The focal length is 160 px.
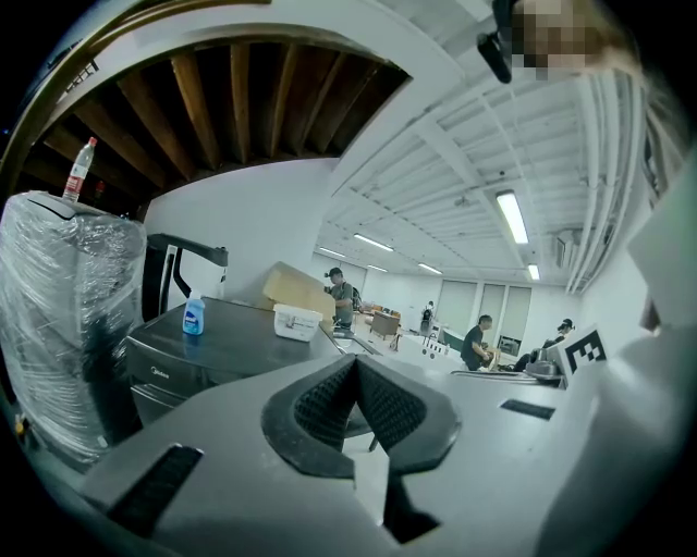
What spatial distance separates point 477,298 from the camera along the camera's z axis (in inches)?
168.50

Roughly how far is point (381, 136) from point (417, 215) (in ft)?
6.316

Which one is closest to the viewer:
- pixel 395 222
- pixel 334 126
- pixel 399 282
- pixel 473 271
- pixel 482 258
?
pixel 334 126

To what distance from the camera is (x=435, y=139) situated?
3.493ft

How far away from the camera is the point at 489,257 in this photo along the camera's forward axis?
10.967 feet

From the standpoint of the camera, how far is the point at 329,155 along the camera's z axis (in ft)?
5.288

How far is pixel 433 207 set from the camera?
7.862 ft

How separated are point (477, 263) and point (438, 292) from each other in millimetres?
1460

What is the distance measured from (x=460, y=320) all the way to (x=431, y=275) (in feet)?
5.474

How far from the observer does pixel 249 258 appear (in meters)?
1.448

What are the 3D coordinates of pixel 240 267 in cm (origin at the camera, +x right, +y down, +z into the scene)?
(-107.6, -8.9, 140.2)

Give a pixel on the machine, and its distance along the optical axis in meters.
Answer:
(206,348), 0.284 meters

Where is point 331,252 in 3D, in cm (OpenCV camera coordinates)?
(-70.4, -81.8, 564.0)

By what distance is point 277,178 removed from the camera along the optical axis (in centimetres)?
146.7

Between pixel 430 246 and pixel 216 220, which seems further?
pixel 430 246

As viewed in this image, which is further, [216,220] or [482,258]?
[482,258]

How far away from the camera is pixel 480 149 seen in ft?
3.583

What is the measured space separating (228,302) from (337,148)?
1908mm
